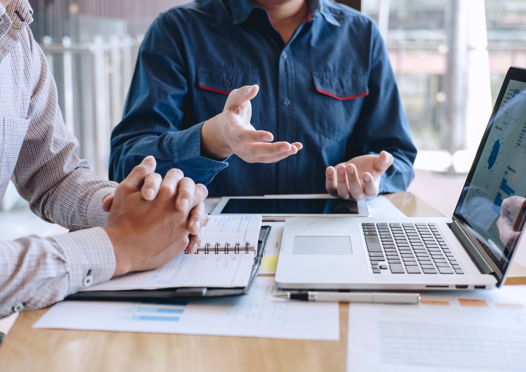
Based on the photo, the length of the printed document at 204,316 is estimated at 0.285 m.
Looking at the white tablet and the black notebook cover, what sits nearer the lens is the black notebook cover.
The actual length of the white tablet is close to 0.215 m.
